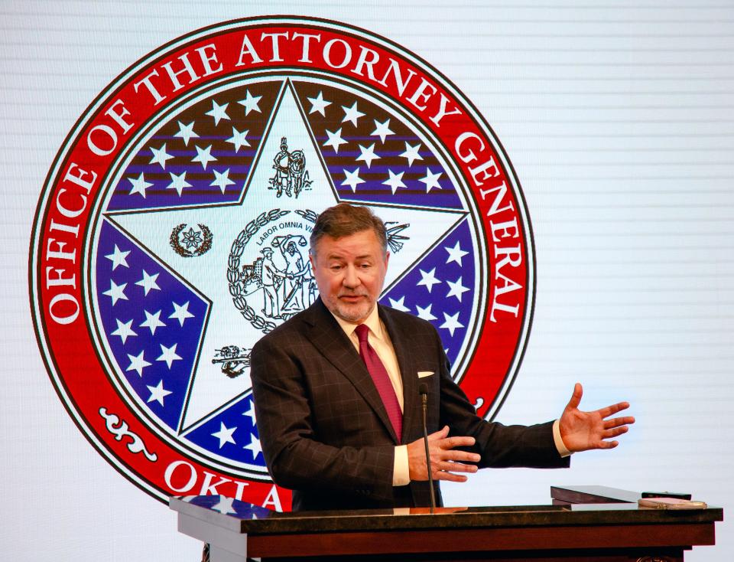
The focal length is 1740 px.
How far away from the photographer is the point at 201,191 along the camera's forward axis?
7.14 metres

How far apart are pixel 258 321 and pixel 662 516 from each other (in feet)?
11.6

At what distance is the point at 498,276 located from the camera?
7.40 m

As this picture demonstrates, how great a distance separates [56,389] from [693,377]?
2.74 m

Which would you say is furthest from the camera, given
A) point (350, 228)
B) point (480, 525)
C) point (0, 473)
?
point (0, 473)

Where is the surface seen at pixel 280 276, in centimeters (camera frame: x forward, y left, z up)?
(726, 36, 2)

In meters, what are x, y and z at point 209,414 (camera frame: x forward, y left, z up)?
(7.05, 0.64, -0.54)

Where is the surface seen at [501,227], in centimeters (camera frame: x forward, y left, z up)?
(745, -57, 23)

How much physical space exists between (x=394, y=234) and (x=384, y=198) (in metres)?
0.16

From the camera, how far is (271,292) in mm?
7203

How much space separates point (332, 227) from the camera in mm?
4953

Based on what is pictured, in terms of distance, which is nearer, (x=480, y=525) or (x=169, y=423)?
(x=480, y=525)

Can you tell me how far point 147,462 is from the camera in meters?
6.98

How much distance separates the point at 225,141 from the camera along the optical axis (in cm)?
723

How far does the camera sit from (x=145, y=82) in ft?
23.8

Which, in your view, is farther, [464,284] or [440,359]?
[464,284]

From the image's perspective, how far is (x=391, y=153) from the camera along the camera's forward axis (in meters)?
7.40

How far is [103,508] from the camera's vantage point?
22.6ft

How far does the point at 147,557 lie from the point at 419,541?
138 inches

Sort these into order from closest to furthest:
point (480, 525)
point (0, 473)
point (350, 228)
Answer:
1. point (480, 525)
2. point (350, 228)
3. point (0, 473)

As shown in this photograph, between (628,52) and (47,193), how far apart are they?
264 cm

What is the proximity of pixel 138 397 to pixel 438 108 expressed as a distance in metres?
1.80

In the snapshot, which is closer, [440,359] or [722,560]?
[440,359]
